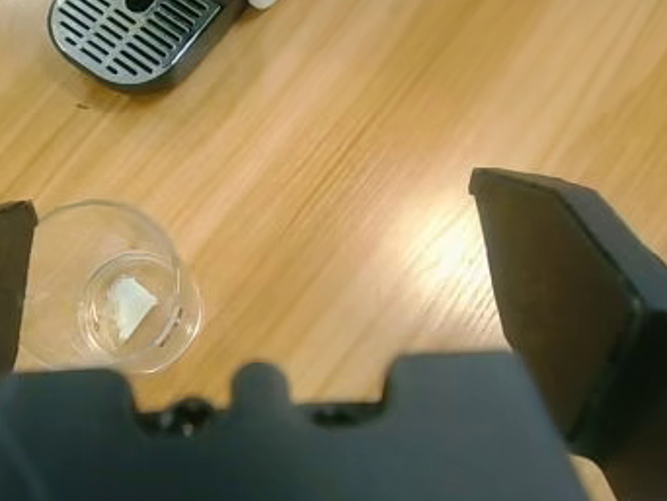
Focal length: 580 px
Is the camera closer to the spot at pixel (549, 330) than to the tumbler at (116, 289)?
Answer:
Yep
